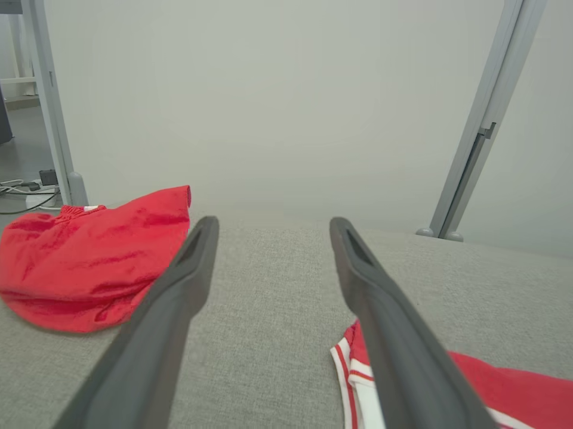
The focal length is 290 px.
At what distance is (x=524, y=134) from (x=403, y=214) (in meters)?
0.29

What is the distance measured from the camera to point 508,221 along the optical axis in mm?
671

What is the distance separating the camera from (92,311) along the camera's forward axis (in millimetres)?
228

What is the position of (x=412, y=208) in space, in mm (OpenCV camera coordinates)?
(300, -13, 692)

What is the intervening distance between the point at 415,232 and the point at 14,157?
6.305 ft

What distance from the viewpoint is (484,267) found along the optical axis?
0.36 meters

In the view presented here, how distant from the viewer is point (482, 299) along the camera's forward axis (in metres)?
0.30

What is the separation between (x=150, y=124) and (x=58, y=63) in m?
0.27

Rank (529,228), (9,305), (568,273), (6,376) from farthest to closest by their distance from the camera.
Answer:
1. (529,228)
2. (568,273)
3. (9,305)
4. (6,376)

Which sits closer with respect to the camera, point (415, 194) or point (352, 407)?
point (352, 407)

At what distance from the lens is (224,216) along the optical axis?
42.6 centimetres

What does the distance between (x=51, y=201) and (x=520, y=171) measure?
1526 millimetres

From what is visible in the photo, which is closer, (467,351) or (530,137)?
(467,351)

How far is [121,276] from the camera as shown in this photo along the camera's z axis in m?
0.24

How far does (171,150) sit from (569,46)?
86.4 cm

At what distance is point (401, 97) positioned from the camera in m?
0.59

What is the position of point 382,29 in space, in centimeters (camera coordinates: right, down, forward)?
(18.7, -35.9, 54.7)

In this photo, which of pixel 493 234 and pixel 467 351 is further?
pixel 493 234

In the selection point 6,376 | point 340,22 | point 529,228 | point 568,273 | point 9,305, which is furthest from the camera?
point 529,228

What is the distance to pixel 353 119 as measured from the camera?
24.70 inches

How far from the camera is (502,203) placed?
655mm

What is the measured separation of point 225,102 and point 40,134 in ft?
6.26

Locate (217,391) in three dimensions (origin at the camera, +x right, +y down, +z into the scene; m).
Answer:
(-0.046, 0.120, 0.196)
